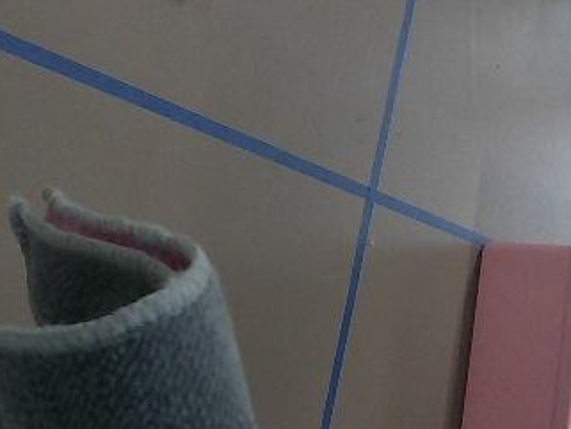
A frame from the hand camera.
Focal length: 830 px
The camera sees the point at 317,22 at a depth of 607mm.
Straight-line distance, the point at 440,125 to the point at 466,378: 238mm.
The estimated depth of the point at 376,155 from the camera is 673mm.
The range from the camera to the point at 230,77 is 547mm.
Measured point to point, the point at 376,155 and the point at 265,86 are 138mm apart.
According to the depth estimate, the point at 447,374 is 776mm from the camera.
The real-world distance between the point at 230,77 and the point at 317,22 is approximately 98mm.
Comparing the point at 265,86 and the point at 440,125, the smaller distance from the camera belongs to the point at 265,86.
